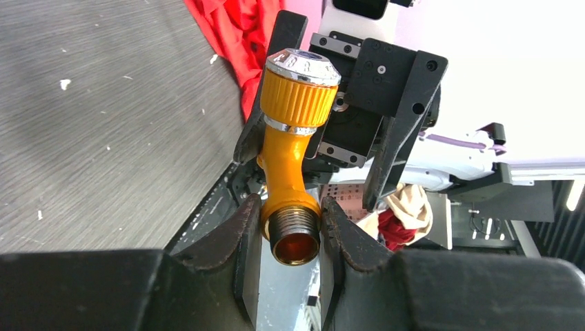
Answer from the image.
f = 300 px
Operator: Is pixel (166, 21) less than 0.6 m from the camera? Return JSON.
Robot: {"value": true}
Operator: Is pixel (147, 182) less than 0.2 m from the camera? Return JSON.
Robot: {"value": false}
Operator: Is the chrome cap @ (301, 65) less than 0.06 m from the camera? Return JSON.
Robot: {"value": false}
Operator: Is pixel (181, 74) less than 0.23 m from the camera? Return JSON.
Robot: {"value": false}
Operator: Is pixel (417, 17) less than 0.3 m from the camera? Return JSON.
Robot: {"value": false}
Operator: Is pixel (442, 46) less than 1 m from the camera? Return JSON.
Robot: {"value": true}
